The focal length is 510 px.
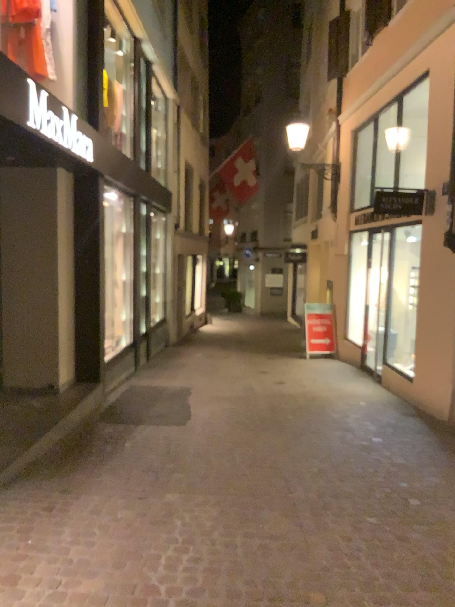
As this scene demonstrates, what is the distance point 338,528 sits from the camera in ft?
10.8

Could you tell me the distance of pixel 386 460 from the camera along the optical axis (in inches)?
179

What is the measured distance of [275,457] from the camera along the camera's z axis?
458cm

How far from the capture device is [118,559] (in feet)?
9.30

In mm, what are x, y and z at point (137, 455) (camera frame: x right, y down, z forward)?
(-785, 1394, 4500)

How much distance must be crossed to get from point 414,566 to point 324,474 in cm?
136

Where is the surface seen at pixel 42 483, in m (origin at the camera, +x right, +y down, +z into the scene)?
(-1.35, 1.37, 3.76)

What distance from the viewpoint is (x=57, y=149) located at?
4.79 meters

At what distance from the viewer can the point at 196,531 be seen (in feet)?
10.5

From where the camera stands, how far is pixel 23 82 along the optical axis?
3.77 metres

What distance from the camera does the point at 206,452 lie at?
15.3 feet

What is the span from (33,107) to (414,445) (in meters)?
4.57

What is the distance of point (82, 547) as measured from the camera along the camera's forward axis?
2934 mm

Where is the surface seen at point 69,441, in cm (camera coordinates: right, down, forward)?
(-146, 133, 472)

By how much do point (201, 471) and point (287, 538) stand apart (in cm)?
118
